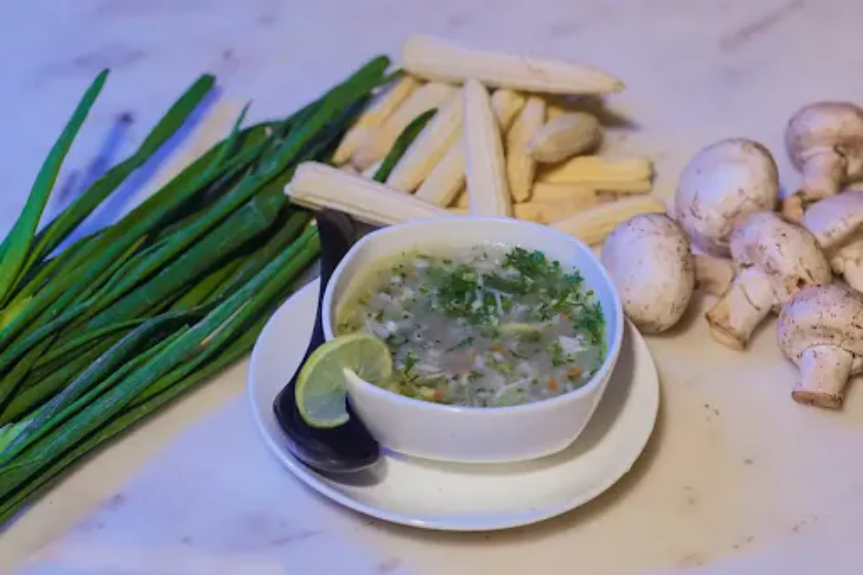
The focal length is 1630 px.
In this image, the mushroom near [766, 275] is behind the lime slice near [332, 376] by roughly 9cm.
The estimated depth of the mushroom cap near [651, 270] from the camera is 70cm.
The white plate near [464, 483] has a depth from the camera of 64cm.
In this image, the depth of the black spoon near [344, 435] is roughly 63cm.
Straight-line distance, the mushroom cap near [651, 270] to the white ceramic bowl near [476, 422]: 14cm.
Measured in 3D, the distance from the mushroom near [766, 275] to the lime slice near [332, 376] is 21cm.
The black spoon near [344, 435] and the white plate near [464, 483] are 5cm apart.
